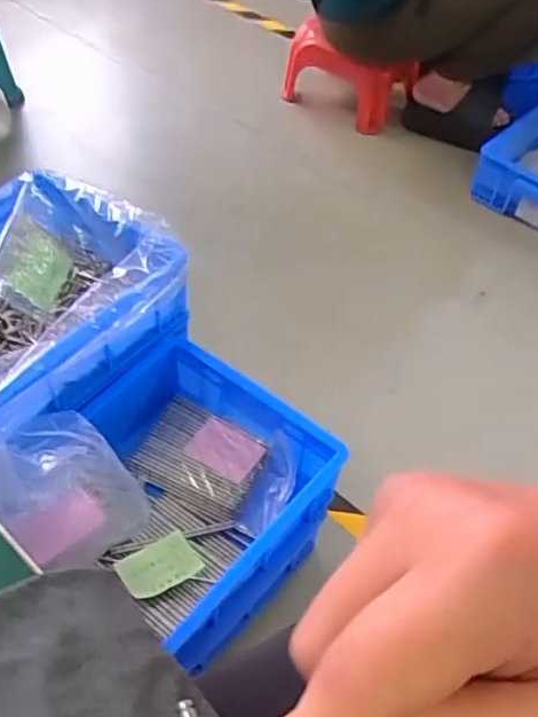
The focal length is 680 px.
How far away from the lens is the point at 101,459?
28.14 inches

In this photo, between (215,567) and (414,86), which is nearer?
(215,567)

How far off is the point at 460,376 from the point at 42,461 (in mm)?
1360

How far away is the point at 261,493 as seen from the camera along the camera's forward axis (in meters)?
0.866

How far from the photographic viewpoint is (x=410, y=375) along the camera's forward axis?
179.4cm

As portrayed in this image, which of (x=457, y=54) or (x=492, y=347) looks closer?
(x=457, y=54)

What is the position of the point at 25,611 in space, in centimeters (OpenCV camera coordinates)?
(-6.2, 6.5, 16.4)

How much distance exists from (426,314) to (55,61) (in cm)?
103.2

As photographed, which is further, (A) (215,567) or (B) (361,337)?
(B) (361,337)

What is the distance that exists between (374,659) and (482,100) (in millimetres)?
1633

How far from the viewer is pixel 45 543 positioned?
28.17 inches

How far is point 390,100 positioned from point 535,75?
29.0 centimetres

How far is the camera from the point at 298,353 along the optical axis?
1.743 metres

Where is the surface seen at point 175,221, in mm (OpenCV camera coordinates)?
(-212, -300, 1560)

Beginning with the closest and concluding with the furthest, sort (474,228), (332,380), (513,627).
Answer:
1. (513,627)
2. (474,228)
3. (332,380)

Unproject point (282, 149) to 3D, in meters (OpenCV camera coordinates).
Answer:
(0.024, -0.444, 1.547)

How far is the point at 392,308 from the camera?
66.35 inches

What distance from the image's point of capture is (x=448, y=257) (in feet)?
5.378

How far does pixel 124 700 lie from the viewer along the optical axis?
150 mm

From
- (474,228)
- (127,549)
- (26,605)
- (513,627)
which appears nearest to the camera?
(513,627)

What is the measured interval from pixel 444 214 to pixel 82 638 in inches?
61.91

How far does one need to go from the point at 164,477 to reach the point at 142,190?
0.819 metres

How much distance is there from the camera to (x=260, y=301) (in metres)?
1.684
